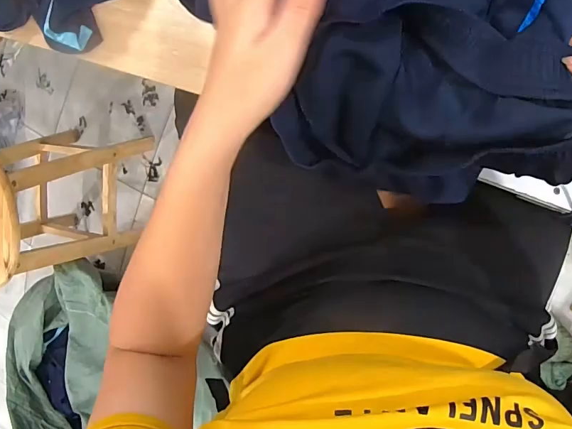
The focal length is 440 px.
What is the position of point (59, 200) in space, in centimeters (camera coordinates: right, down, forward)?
(-75.9, -3.0, 131.8)

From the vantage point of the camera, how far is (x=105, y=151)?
105.1 cm

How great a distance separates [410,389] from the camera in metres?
0.23

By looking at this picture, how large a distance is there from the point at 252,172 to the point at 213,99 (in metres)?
0.29

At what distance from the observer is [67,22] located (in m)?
0.44

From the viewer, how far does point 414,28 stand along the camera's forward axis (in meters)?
0.33

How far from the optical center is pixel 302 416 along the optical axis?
0.23 m

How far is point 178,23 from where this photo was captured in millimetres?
449

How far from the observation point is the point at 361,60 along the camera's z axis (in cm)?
32.6

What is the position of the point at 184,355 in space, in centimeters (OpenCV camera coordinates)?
(-8.4, 11.3, 33.5)

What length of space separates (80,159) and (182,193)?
2.523 feet

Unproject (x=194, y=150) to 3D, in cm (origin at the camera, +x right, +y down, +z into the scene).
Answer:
(-5.7, -3.9, 26.7)

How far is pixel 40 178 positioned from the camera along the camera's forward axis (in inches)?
31.86

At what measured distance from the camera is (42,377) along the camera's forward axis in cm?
114.3
